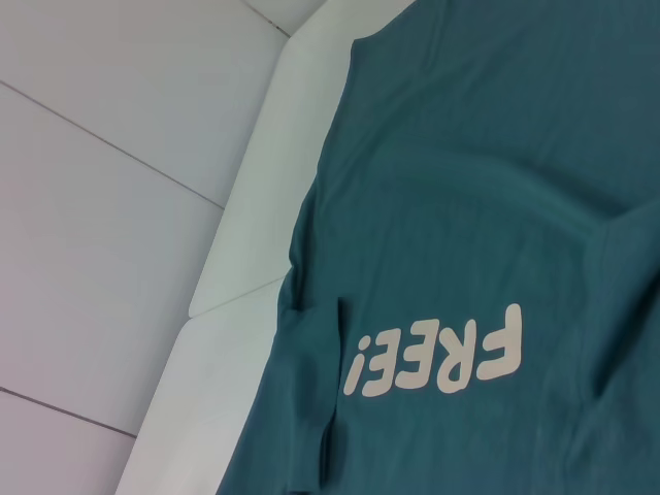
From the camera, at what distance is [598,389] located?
0.321m

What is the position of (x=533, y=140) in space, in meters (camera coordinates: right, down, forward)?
(0.144, -0.080, 0.458)

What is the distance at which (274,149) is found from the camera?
3.153ft

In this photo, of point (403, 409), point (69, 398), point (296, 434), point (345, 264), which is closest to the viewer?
point (403, 409)

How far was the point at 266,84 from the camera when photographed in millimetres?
1153

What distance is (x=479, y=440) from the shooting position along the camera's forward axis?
1.217 ft

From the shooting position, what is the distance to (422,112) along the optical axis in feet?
2.023

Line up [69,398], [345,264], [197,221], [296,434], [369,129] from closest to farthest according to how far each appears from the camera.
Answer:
1. [296,434]
2. [345,264]
3. [369,129]
4. [69,398]
5. [197,221]

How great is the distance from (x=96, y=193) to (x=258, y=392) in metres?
0.506

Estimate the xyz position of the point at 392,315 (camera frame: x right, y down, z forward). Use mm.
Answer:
(46, 52, 501)

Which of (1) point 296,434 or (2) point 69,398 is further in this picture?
(2) point 69,398

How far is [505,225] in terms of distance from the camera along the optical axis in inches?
17.32

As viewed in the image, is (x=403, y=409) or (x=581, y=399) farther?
(x=403, y=409)

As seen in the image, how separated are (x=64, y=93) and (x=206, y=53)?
0.843 ft

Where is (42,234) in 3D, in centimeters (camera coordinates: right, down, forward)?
(-41.2, -2.3, 88.8)

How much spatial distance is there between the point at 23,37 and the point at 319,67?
1.411ft

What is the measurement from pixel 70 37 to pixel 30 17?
0.059 meters

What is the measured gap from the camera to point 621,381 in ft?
1.024

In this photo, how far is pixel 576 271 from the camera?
1.210ft

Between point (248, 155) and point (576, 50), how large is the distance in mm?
689

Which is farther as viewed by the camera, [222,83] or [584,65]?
[222,83]

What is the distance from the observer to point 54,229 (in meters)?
0.898

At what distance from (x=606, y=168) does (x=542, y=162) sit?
0.056 m
